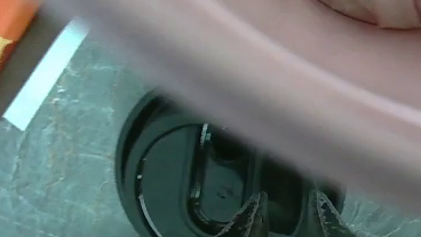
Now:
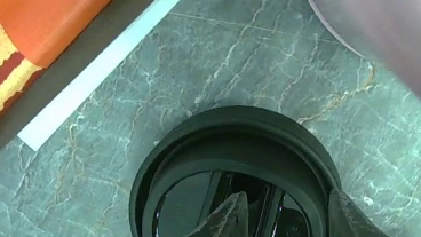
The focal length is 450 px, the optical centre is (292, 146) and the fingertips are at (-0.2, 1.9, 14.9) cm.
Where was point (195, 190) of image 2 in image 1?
[173, 152]
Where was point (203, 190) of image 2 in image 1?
[181, 151]
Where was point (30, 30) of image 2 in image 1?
out of view
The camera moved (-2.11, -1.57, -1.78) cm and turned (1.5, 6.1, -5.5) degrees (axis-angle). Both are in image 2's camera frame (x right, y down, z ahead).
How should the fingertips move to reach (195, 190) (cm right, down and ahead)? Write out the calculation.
In image 1: (173, 152)
Lens distortion: small
Corrected for the turn = (173, 152) rotated by (-1.5, -6.1, 5.5) degrees = (119, 150)
Disparity in x = 119 - 195 = -76 px
Pixels from centre = 119 - 292 = -173 px
Depth = (focal length * move right - pixels from centre * move ahead) / disparity = (450 * (-2.11) - (-173) * (-1.78)) / (-76) = (-949.5 - 307.94) / (-76) = -1257.44 / (-76) = 16.5 cm
Right of the camera = (x - centre x) * depth / focal length = (195 - 292) * 16.5 / 450 = -3.6 cm
Down from the camera = (y - centre y) * depth / focal length = (190 - 146) * 16.5 / 450 = 1.6 cm
From the fingertips = (right, down, depth) - fingertips = (-3.6, 1.6, 16.5) - (-0.2, 1.9, 14.9) = (-3.4, -0.3, 1.6) cm
Would the fingertips close on that exact spot? maybe
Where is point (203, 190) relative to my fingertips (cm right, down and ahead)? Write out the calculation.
In image 1: (181, 151)
Lens distortion: small
Corrected for the turn = (181, 151) rotated by (-1.5, -6.1, 5.5) degrees = (128, 150)
Disparity in x = 128 - 203 = -75 px
Pixels from centre = 128 - 292 = -164 px
Depth = (focal length * move right - pixels from centre * move ahead) / disparity = (450 * (-2.11) - (-164) * (-1.78)) / (-75) = (-949.5 - 291.92) / (-75) = -1241.42 / (-75) = 16.6 cm
Right of the camera = (x - centre x) * depth / focal length = (203 - 292) * 16.6 / 450 = -3.3 cm
Down from the camera = (y - centre y) * depth / focal length = (190 - 146) * 16.6 / 450 = 1.6 cm
From the fingertips = (right, down, depth) - fingertips = (-3.3, 1.6, 16.6) - (-0.2, 1.9, 14.9) = (-3.1, -0.3, 1.7) cm
Would the fingertips close on that exact spot? maybe
